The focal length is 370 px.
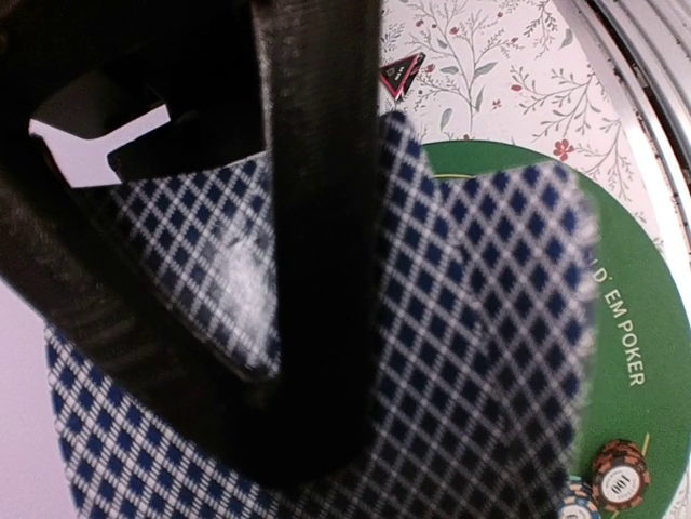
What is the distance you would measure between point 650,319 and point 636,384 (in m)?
0.046

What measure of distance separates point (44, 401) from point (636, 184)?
0.763m

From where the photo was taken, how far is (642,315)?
19.7cm

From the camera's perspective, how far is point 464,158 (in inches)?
12.52

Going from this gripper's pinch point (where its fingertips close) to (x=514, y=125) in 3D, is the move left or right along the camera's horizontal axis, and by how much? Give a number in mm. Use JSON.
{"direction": "right", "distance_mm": 153}

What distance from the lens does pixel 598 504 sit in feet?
0.541

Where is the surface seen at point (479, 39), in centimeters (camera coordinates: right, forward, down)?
(14.5, 32.6, -22.8)

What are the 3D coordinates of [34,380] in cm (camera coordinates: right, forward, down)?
(-47.4, 40.5, 19.1)

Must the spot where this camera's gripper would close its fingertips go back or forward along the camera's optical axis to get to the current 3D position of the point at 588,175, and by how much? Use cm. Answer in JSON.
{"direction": "forward", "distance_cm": 14.8}

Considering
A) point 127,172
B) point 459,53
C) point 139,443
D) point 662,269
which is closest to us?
point 139,443

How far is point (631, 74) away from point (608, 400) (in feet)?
0.864

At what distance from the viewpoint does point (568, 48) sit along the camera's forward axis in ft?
0.852

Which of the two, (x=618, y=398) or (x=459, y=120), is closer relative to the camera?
(x=618, y=398)

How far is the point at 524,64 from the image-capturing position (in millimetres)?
290

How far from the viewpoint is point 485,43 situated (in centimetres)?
32.1

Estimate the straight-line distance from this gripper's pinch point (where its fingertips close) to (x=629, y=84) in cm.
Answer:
33.3

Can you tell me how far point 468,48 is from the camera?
335 millimetres

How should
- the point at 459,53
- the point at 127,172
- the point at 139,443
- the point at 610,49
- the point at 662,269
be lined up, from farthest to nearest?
1. the point at 459,53
2. the point at 610,49
3. the point at 662,269
4. the point at 127,172
5. the point at 139,443

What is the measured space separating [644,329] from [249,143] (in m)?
0.269

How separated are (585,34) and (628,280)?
0.749 feet

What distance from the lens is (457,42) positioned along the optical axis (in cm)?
34.5

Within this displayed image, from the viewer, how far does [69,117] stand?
64 millimetres

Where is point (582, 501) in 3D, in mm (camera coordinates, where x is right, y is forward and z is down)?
(166, 178, 170)

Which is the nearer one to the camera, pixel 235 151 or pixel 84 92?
pixel 84 92

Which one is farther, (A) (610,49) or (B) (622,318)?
(A) (610,49)

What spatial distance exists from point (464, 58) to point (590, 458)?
0.384 meters

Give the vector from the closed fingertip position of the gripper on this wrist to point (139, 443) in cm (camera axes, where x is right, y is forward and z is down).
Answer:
(-2.9, -5.2, -2.5)
